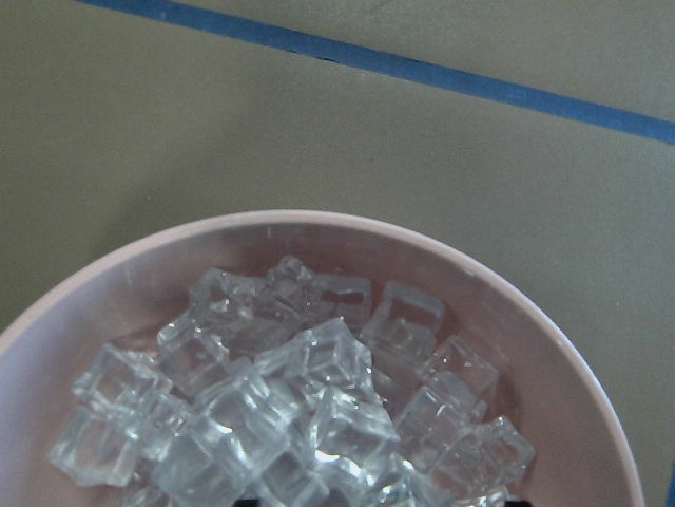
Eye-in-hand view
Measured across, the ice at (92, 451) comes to 0.029 m.
